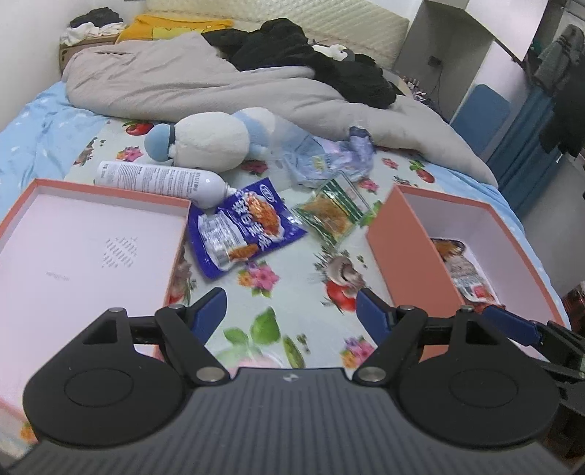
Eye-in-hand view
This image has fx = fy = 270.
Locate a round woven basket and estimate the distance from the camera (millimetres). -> not in the image
Any blue snack packet in view? True or false? -> true
